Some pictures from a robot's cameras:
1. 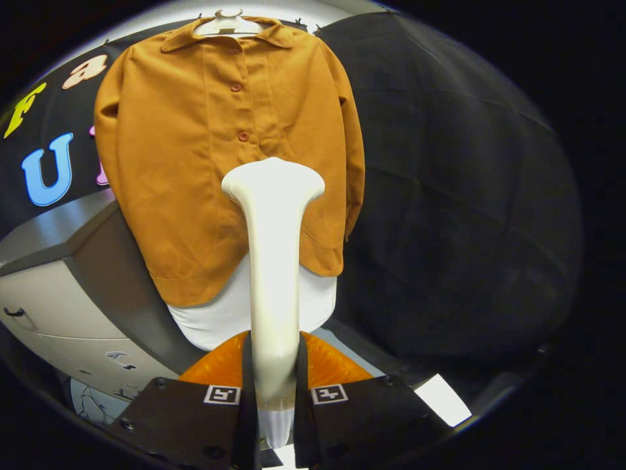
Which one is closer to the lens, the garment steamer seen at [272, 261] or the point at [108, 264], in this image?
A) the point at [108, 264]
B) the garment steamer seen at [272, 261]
B
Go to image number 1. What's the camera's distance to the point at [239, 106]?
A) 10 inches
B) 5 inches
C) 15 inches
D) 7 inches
A
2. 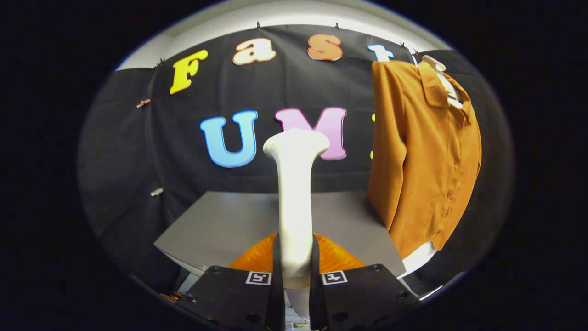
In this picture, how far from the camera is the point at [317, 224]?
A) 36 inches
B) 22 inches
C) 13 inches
C
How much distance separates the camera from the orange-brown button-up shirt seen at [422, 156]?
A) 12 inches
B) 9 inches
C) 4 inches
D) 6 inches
B
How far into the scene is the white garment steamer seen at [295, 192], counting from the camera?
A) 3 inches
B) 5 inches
B
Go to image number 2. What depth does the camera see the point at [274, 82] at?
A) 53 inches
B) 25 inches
B
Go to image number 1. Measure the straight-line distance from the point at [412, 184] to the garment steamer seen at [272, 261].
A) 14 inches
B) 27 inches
B
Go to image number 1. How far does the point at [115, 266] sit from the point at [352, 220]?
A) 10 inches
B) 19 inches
B
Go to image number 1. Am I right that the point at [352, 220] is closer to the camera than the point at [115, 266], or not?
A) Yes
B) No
B
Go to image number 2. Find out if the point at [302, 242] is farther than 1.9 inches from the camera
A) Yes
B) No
A
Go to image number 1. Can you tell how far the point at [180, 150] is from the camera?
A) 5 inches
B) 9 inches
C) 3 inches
B
